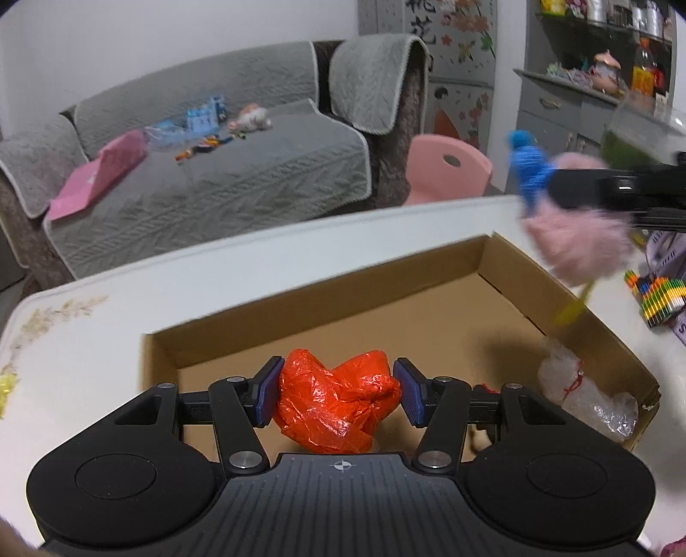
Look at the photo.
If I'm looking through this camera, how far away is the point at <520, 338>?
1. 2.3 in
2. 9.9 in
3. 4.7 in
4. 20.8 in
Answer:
2
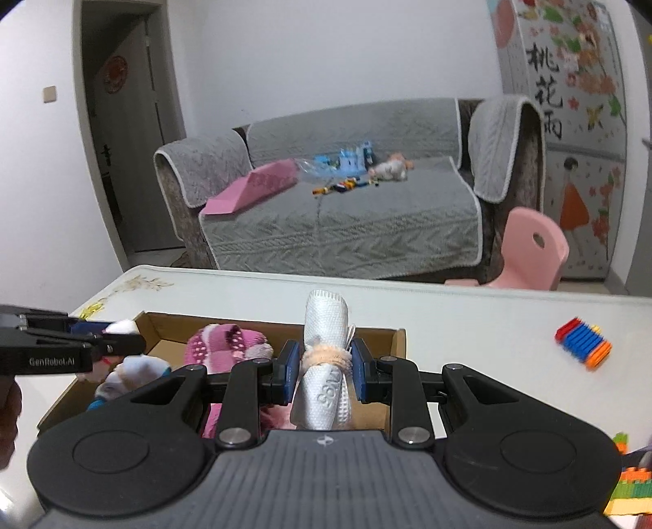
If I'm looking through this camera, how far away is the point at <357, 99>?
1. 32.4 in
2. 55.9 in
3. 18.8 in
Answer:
2
